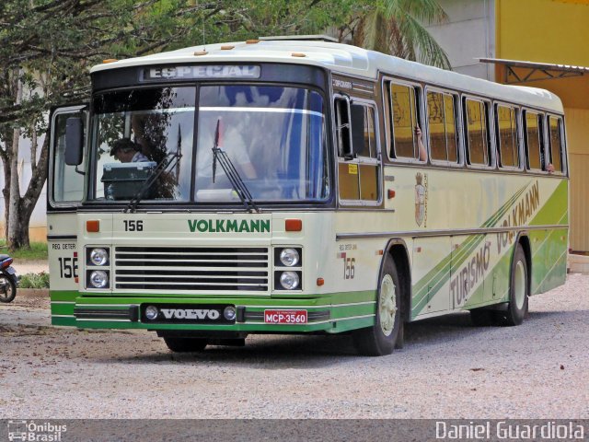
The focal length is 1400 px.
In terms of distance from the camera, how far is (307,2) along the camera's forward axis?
20453 millimetres

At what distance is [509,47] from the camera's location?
3212 cm

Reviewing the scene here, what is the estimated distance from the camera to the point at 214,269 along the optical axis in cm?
1279

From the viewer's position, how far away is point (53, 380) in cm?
1164

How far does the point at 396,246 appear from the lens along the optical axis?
14672 millimetres

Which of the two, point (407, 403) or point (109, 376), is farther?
point (109, 376)

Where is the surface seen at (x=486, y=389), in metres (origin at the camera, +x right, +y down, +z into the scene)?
(1.48, 1.30, 10.81)

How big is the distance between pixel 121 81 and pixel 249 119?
144cm

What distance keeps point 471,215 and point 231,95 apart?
5031mm

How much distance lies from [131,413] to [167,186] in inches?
150

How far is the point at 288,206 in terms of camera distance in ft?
41.4

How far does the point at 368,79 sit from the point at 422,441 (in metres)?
6.31

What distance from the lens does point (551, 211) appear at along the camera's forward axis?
2081 centimetres

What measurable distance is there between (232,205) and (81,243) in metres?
1.63

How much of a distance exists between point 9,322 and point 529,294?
7.33 metres

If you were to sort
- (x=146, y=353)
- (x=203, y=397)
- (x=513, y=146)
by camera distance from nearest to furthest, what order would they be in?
(x=203, y=397)
(x=146, y=353)
(x=513, y=146)

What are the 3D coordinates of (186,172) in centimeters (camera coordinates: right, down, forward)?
(-99, -44, 1288)

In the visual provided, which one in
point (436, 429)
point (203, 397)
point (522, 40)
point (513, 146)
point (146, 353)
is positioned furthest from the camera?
point (522, 40)

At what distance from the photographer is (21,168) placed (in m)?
55.3

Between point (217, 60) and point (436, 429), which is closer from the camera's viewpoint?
point (436, 429)

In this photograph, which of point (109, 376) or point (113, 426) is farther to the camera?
point (109, 376)

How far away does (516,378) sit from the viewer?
11633 millimetres

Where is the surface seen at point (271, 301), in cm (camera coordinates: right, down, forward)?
(-20, 73, 1264)
